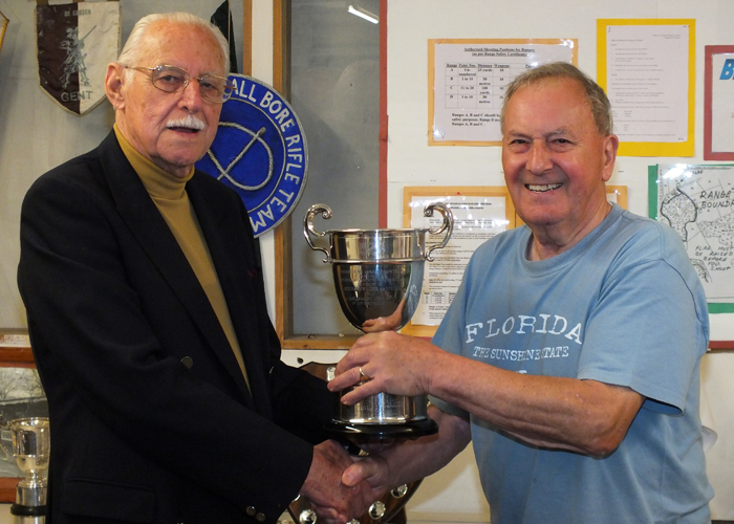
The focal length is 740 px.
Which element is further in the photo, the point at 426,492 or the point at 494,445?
the point at 426,492

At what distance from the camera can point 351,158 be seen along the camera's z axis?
2.86 metres

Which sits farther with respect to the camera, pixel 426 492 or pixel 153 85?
pixel 426 492

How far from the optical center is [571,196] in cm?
155

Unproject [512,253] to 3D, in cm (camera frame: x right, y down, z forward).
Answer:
(35, -2, 176)

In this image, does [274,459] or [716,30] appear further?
[716,30]

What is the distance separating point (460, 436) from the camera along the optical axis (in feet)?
6.18

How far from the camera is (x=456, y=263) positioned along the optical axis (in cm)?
273

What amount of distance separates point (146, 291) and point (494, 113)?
159 cm

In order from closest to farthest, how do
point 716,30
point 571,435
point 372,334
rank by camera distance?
point 571,435, point 372,334, point 716,30

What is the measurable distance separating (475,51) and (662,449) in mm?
1706

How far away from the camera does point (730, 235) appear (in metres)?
2.66

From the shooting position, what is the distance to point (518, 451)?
1.57 m

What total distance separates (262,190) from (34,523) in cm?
134

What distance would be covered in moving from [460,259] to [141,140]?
1376 millimetres

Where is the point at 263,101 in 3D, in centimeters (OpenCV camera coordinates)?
(-38, -59, 272)

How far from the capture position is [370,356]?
5.08ft

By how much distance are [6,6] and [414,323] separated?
206cm

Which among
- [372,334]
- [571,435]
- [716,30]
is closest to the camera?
[571,435]

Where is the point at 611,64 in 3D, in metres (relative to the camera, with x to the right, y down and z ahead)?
(0.88, -0.71, 2.67)

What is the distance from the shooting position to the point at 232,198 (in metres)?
2.03

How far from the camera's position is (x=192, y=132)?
172cm

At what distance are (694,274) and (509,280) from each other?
1.29ft
